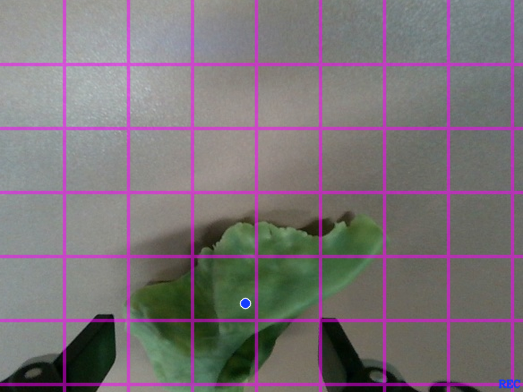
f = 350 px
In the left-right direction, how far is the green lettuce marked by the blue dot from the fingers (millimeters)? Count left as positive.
-13
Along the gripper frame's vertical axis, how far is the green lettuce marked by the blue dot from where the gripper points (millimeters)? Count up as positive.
27
